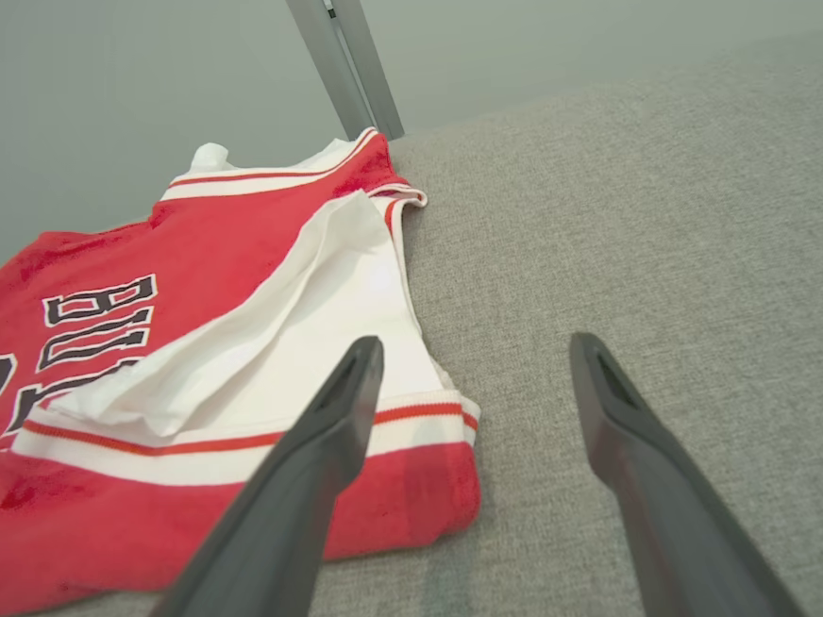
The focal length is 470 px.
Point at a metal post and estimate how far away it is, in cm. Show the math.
Position in the image: (337, 48)
Opposite edges: (314, 63), (374, 43)
Size in pixels = √((374 − 314)² + (63 − 43)²) = 63 px
Real size ≈ 7.6 cm
Distance from the camera = focal length × real size ÷ size in pixels = 470 × 7.6 ÷ 63 = 56.7 cm
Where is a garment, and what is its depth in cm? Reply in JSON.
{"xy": [93, 351], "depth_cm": 21.2}
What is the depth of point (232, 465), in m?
0.14
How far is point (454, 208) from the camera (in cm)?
23.5
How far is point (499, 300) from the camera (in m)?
0.18
